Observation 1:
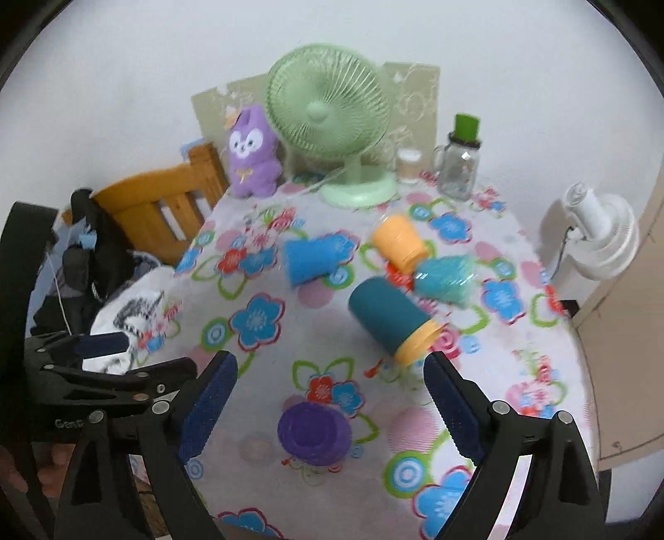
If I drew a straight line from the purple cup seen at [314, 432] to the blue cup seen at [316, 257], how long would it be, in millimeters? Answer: Around 232 mm.
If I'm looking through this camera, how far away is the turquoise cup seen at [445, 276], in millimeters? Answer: It's about 297 mm away.
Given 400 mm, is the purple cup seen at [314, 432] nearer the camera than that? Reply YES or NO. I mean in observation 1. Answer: YES.
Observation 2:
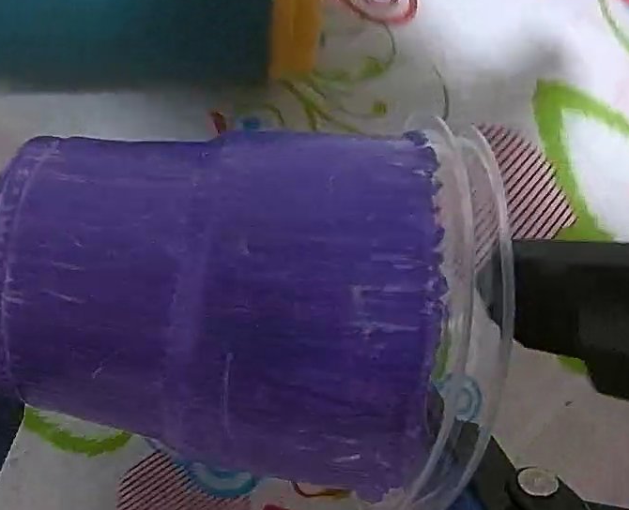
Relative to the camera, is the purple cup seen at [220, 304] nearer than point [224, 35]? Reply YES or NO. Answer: YES.
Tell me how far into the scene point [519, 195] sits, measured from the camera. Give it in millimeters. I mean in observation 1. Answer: About 577 mm from the camera.
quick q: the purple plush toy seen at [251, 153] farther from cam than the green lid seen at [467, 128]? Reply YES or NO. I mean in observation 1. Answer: YES.
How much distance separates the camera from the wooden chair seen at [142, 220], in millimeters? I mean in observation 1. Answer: 725 mm.
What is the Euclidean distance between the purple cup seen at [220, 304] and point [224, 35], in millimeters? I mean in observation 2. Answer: Around 94 mm, point to point.
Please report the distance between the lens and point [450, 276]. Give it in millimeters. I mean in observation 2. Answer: Approximately 79 mm.
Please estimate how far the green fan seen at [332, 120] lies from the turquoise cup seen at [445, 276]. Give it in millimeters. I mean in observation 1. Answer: roughly 277 mm
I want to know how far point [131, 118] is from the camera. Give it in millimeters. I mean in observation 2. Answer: Somewhere near 172 mm.
